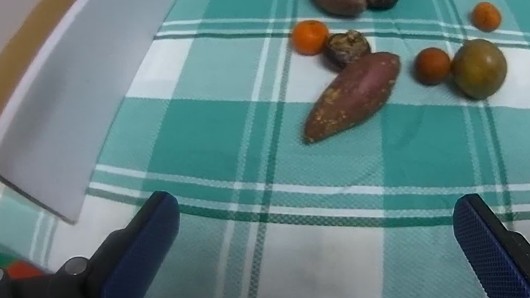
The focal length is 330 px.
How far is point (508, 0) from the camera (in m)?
0.346
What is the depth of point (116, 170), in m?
0.236
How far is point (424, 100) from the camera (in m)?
0.263
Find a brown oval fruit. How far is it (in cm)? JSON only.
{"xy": [479, 67], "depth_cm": 23.4}
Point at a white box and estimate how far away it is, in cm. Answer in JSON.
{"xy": [40, 128], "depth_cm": 17.3}
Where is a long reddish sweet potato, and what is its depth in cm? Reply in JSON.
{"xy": [361, 87], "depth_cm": 23.4}
